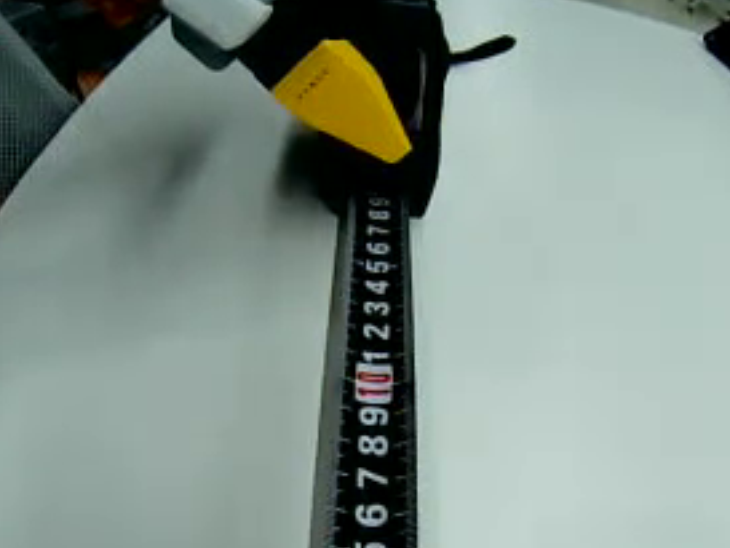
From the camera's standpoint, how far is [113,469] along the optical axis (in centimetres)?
15.3

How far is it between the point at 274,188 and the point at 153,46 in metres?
0.260

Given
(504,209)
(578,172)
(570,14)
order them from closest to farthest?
(504,209), (578,172), (570,14)

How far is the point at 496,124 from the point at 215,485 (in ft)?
0.776

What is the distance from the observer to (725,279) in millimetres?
224

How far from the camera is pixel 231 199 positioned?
0.248m

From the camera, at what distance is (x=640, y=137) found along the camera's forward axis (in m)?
0.309

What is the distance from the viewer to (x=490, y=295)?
0.671 ft

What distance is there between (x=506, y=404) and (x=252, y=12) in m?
0.156

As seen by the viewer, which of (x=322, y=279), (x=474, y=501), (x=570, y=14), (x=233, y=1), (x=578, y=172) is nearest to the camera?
(x=474, y=501)

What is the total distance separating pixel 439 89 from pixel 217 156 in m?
0.118

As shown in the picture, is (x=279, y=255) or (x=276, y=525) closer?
(x=276, y=525)

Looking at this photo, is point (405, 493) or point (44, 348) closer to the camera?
point (405, 493)

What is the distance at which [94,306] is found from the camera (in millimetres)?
203

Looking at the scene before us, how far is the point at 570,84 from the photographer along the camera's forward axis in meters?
0.354

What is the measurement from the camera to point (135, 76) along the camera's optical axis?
0.371 metres

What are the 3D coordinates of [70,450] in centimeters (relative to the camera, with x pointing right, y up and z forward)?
(-9.5, -5.1, 15.7)

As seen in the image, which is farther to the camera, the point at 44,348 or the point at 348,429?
the point at 44,348

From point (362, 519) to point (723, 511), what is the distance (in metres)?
0.121

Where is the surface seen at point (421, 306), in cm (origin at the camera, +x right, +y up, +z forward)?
(2.0, -1.1, 20.0)

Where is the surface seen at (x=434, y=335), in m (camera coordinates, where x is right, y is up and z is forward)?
(0.023, -0.021, 0.190)

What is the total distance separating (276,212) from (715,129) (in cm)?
30.7

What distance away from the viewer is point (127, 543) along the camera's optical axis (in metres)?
0.136
